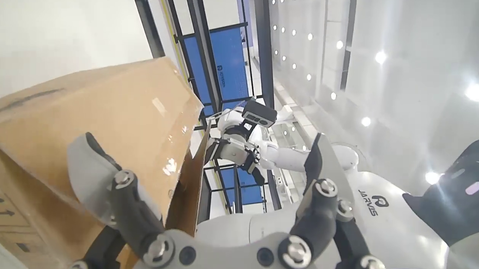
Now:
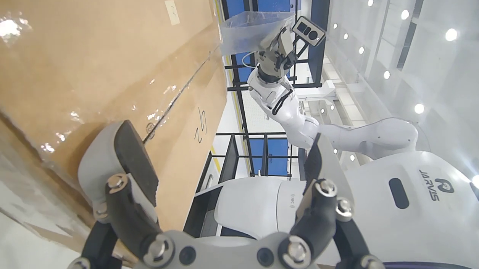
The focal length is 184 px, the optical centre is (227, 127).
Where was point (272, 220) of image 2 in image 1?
hidden
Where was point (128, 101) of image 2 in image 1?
hidden
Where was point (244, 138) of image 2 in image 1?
[216, 170]
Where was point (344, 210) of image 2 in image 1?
on the gripper
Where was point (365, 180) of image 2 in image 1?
hidden
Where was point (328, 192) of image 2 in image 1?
on the gripper
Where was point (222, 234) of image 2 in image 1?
out of view
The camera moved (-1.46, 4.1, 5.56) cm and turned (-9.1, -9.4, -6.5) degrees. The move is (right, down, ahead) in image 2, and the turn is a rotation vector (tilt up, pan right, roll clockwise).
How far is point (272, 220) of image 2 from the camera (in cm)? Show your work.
Same point in image 1: hidden, so can't triangulate
Estimated depth ≈ 46.5 cm
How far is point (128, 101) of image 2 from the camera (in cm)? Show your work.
Same point in image 1: hidden, so can't triangulate
Estimated depth ≈ 11.1 cm
